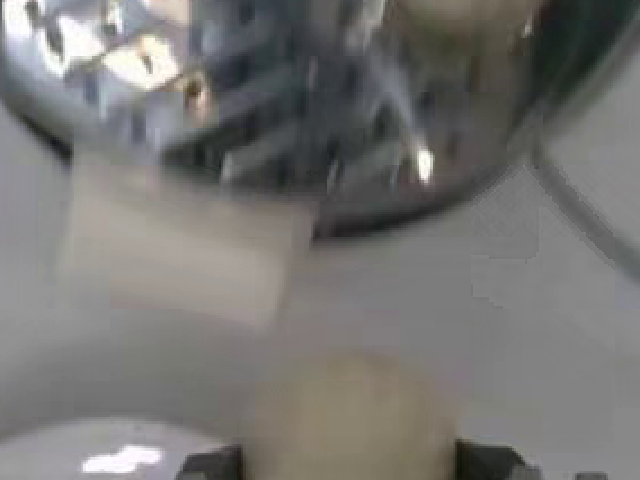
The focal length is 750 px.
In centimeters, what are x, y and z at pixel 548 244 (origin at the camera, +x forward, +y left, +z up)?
(48.3, -14.9, -0.4)

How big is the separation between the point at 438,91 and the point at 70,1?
15.9 centimetres

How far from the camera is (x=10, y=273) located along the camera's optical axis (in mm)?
444

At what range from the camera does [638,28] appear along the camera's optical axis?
268 mm

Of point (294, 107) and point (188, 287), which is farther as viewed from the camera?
point (294, 107)

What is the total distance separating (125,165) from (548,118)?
0.149 metres

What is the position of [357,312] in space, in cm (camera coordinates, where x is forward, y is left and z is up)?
(46.2, -2.3, -4.6)

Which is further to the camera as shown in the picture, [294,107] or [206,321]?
[206,321]

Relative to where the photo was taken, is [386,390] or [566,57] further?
[566,57]

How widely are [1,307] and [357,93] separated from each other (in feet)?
0.842

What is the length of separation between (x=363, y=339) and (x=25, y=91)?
27.1cm

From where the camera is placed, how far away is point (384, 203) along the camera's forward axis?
0.246 m

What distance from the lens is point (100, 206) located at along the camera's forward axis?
10.11 inches

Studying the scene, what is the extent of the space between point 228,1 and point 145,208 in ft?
0.378

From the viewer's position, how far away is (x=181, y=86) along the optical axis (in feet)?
1.042

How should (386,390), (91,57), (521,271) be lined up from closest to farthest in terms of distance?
(386,390) → (91,57) → (521,271)

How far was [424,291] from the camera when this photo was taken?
469 mm

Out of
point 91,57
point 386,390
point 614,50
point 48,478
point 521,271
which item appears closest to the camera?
point 386,390

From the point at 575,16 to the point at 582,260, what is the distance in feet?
0.717

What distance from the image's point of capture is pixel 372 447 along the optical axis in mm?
222

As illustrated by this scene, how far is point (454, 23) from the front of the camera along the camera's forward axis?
322 millimetres

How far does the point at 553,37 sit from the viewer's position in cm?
31.0

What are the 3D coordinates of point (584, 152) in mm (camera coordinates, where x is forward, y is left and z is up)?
(497, -176, 58)
